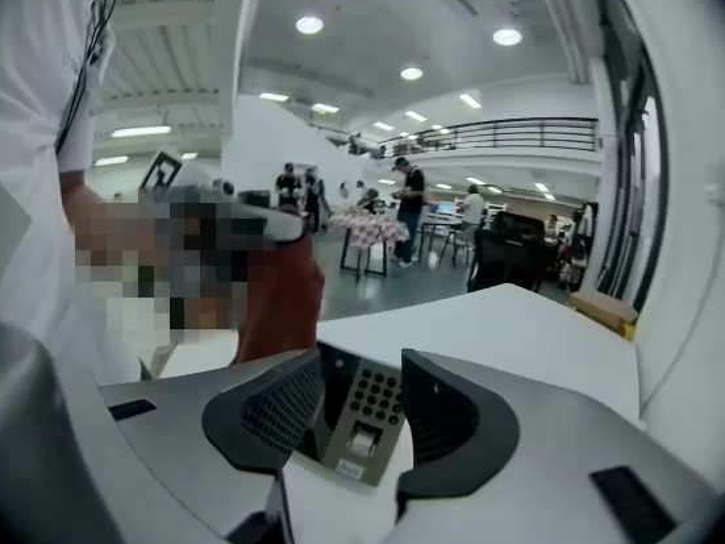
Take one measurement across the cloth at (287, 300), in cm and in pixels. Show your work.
Real span: about 6.8 cm
Edge pixels: (247, 295), (320, 305)
Apparent span = sqrt((320 - 247)^2 + (305 - 295)^2) = 74 px
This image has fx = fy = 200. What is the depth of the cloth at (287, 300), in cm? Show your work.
Depth = focal length * real span / apparent span = 200 * 6.8 / 74 = 18.4 cm
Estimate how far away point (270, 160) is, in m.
3.93
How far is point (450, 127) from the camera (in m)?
4.37
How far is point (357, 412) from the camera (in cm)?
17.1
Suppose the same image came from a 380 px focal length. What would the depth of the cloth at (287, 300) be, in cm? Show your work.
Depth = focal length * real span / apparent span = 380 * 6.8 / 74 = 34.9 cm
